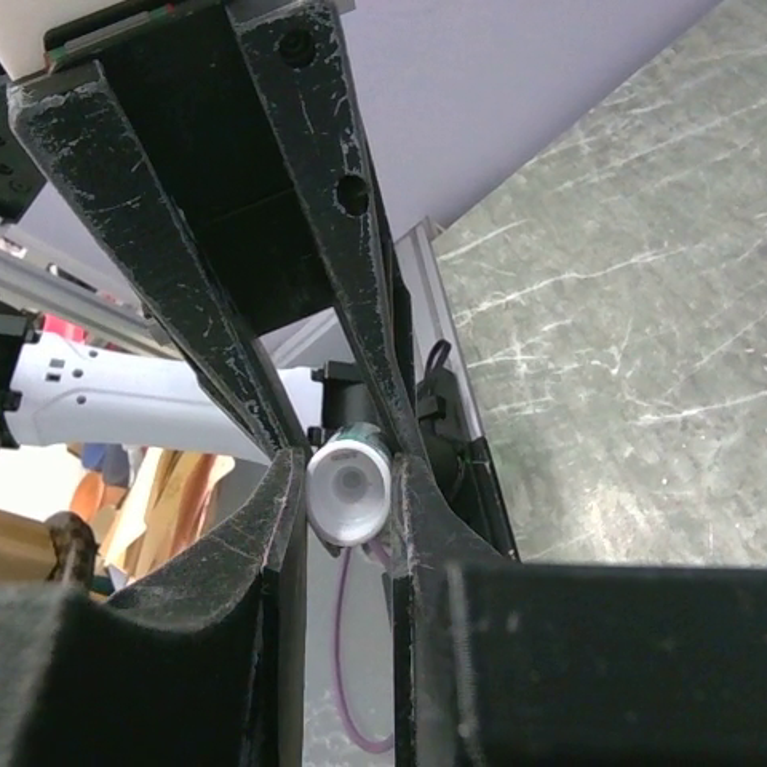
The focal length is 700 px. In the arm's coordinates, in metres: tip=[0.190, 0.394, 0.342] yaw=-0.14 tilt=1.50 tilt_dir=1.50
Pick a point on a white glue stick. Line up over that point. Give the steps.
White glue stick: at (349, 464)
Going straight down, the gripper lands at: (361, 467)
Gap right in the picture ≈ 0.003 m
Gap up in the picture ≈ -0.003 m
Picture right, in the arm's axes = (cos(yaw), sin(yaw)) = (cos(-0.14), sin(-0.14)) = (0.990, -0.140)
Picture up, in the arm's axes = (-sin(yaw), cos(yaw)) = (0.140, 0.990)
Move = gap right · picture right + gap up · picture up = 0.003 · (0.990, -0.140) + (-0.003) · (0.140, 0.990) = (0.003, -0.003) m
Goal = tip + move = (0.190, 0.394) + (0.003, -0.003) = (0.193, 0.391) m
Distance to move = √(0.003² + (-0.003)²) = 0.004 m
Already lined up (within 0.02 m)? 0.004 < 0.02, so yes
